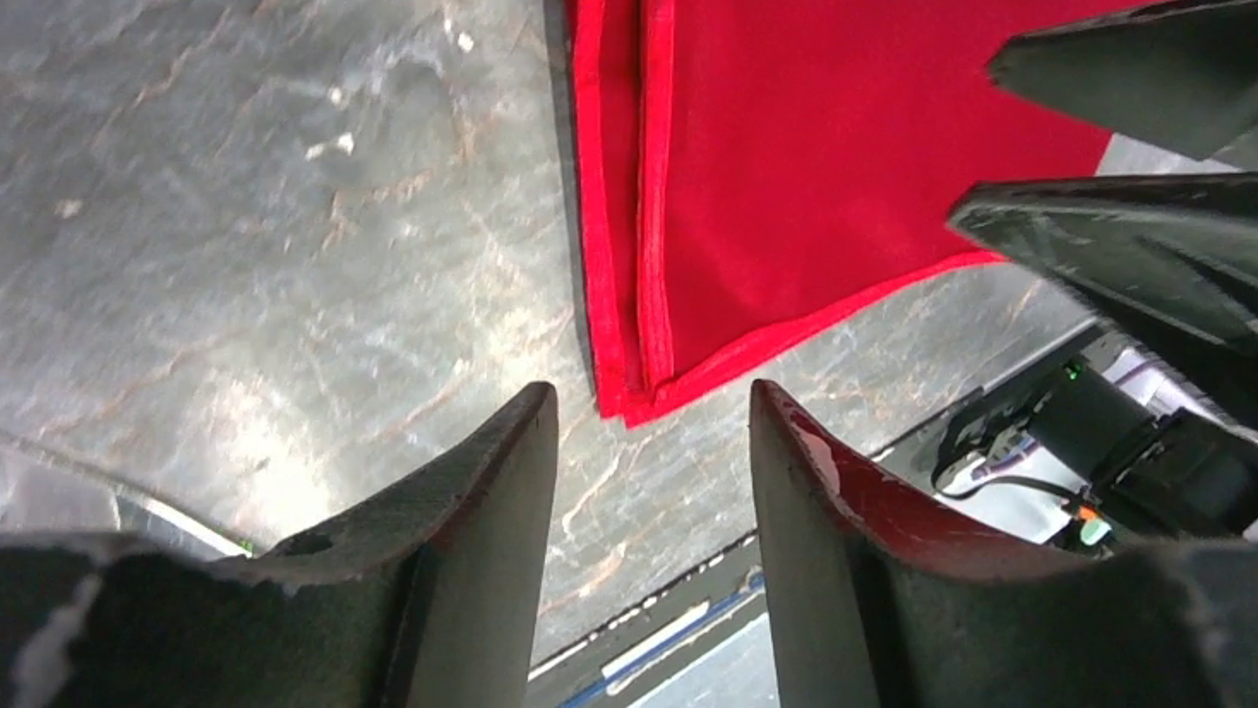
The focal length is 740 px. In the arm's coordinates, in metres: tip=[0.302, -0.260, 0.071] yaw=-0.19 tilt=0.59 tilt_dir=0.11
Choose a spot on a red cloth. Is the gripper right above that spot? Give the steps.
Red cloth: at (790, 12)
Spot straight below the gripper: (520, 238)
Error right in the image ~ 0.080 m
Error up in the image ~ 0.042 m
Image right, in the arm's axes = (cos(yaw), sin(yaw)) = (cos(-0.19), sin(-0.19)) = (0.982, -0.189)
Image up, in the arm's axes = (-sin(yaw), cos(yaw)) = (0.189, 0.982)
Move = error right * image right + error up * image up = 0.080 * (0.982, -0.189) + 0.042 * (0.189, 0.982) = (0.086, 0.026) m
Goal = tip + move = (0.302, -0.260) + (0.086, 0.026) = (0.388, -0.234) m
Distance to move = sqrt(0.086**2 + 0.026**2) = 0.090 m
Lined up (within 0.02 m)? 0.090 >= 0.02, so no
